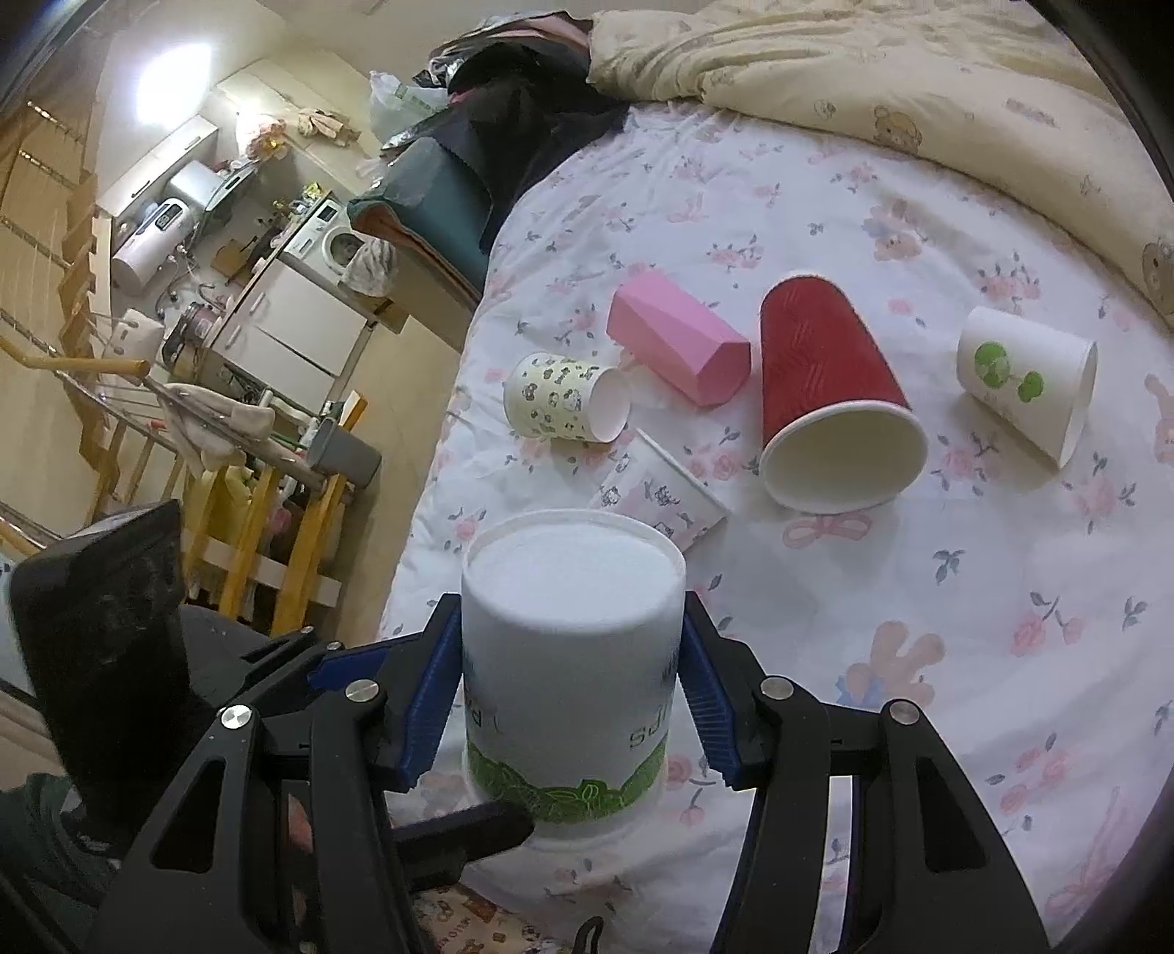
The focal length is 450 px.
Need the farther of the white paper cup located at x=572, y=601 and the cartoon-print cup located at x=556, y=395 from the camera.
the cartoon-print cup
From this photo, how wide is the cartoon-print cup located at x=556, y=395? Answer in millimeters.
about 55 millimeters
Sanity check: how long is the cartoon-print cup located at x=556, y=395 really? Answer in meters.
about 0.091 meters
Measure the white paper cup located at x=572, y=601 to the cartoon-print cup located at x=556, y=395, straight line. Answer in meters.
about 0.228 meters
